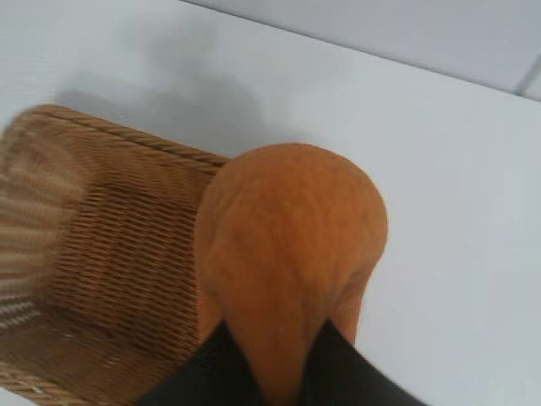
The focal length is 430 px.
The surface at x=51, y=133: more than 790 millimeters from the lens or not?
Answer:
no
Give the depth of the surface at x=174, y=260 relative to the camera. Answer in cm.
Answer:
Somewhere near 36.2 centimeters.
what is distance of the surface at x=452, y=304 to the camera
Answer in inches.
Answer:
13.2 inches or so.
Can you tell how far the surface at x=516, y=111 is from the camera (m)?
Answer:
Around 0.375 meters.
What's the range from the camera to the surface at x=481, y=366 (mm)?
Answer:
It's about 321 millimeters away.
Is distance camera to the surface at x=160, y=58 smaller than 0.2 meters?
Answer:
no
